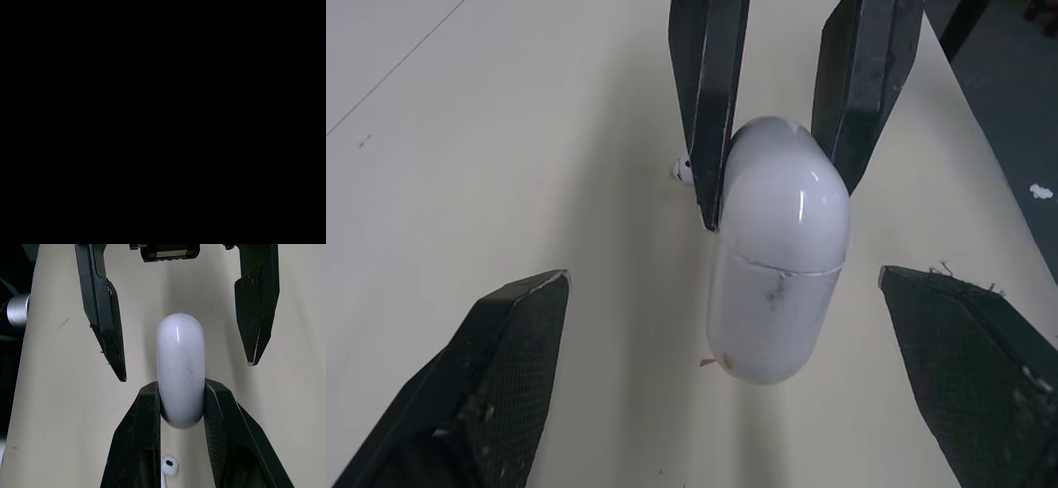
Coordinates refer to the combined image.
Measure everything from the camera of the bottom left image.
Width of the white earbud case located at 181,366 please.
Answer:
2.0 cm
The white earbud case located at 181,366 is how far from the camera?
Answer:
7.8 cm
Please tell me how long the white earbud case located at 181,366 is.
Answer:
5.0 cm
